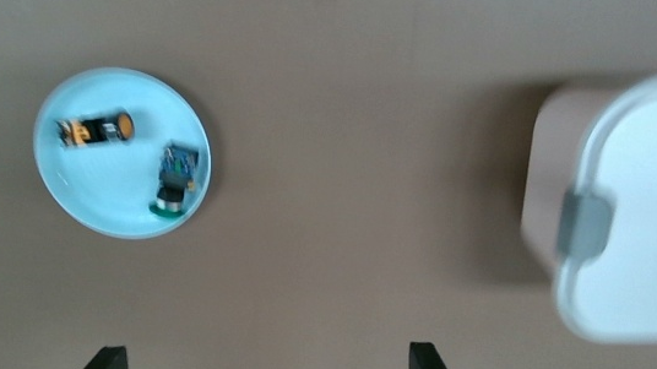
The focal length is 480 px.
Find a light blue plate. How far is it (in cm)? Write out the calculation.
Location: (103, 183)
Endpoints: (57, 87), (187, 217)
Apparent size = sqrt((187 - 57)^2 + (217 - 87)^2) = 184 px
Actual size ≈ 19.1 cm
Depth = focal length * actual size / apparent size = 480 * 19.1 / 184 = 49.8 cm
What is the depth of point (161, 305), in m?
0.587
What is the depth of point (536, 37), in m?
0.490
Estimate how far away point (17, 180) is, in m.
0.532
